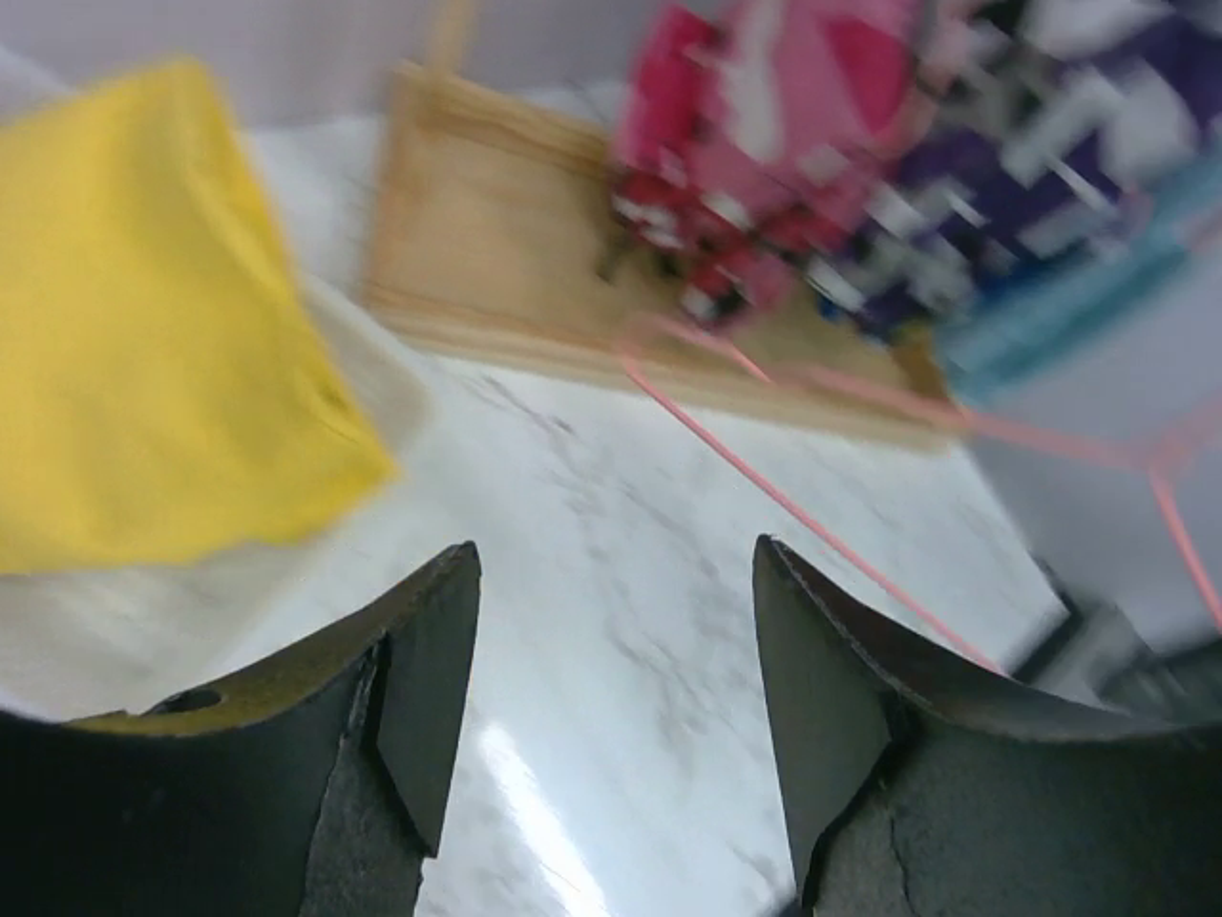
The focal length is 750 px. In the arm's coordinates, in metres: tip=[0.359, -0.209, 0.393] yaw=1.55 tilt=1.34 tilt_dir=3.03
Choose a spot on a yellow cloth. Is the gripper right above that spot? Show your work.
Yellow cloth: pixel (184, 425)
Going straight down, the gripper lands at: (397, 732)
Error right in the image ≈ -0.133 m
Error up in the image ≈ 0.124 m
Image right, in the arm's axes = (cos(yaw), sin(yaw)) = (cos(1.55), sin(1.55)) = (0.021, 1.000)
Image up, in the arm's axes = (-sin(yaw), cos(yaw)) = (-1.000, 0.021)
Move = error right × image right + error up × image up = -0.133 × (0.021, 1.000) + 0.124 × (-1.000, 0.021) = (-0.127, -0.130) m
New position = tip + move = (0.359, -0.209) + (-0.127, -0.130) = (0.232, -0.339) m
Distance to move = √((-0.127)² + (-0.130)²) = 0.182 m
Lined up (within 0.02 m)? 0.182 ≥ 0.02, so no
